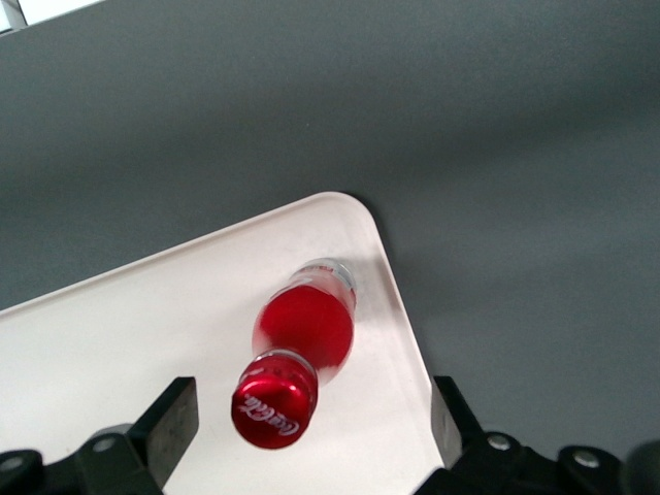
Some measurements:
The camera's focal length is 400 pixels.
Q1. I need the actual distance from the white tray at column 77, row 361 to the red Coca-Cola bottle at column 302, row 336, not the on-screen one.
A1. Estimated: 243 mm.

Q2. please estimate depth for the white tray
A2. 316 mm, roughly.

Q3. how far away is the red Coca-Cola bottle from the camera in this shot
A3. Its depth is about 176 mm.

